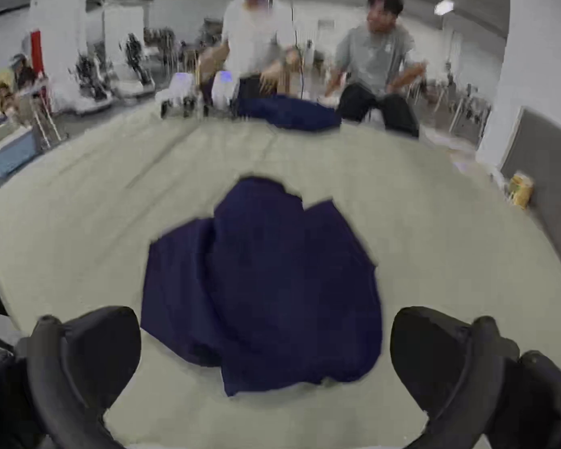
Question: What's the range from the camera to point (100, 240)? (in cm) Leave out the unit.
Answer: 32.3

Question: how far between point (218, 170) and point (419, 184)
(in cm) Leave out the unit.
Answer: 54.3

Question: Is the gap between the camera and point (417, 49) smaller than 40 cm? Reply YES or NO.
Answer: NO

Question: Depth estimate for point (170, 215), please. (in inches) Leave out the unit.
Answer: 15.3

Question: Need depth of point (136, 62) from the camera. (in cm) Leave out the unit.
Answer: 257.9

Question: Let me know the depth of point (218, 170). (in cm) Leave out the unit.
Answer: 51.3

